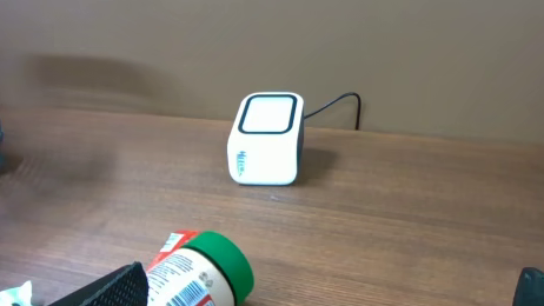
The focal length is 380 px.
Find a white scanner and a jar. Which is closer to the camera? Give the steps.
White scanner: pixel (265, 144), depth ≈ 47.6 cm
Jar: pixel (201, 277), depth ≈ 26.8 cm
Depths: 26.8 < 47.6
Answer: jar
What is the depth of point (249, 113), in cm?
51.7
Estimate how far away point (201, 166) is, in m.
0.550
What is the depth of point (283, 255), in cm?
37.5
